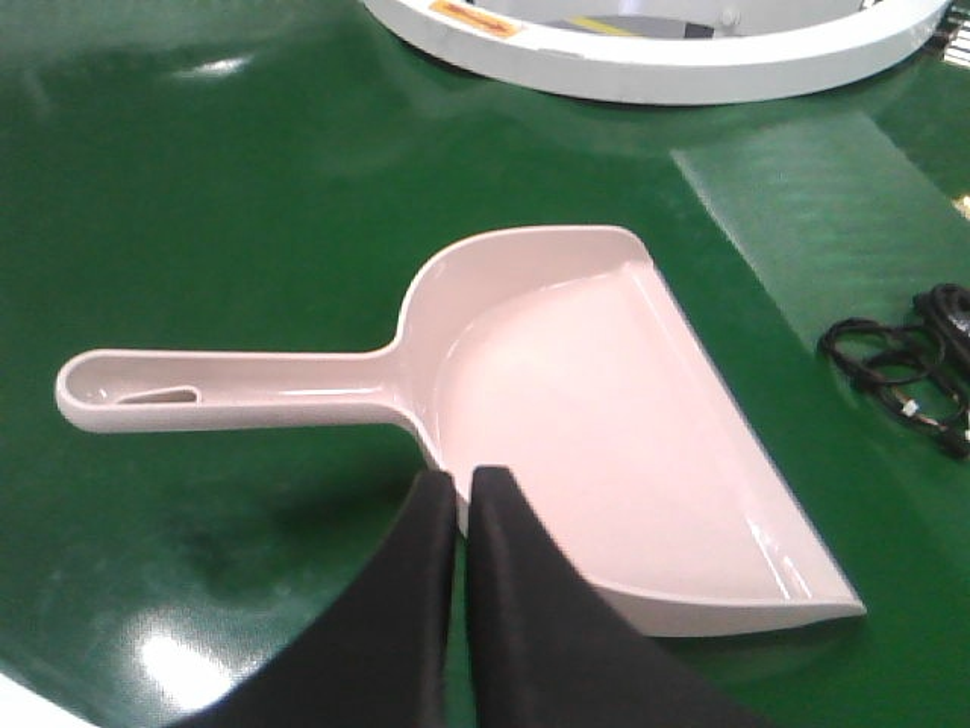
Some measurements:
What about the handle at pixel (112, 390), within 500mm of the jaw tips?

yes

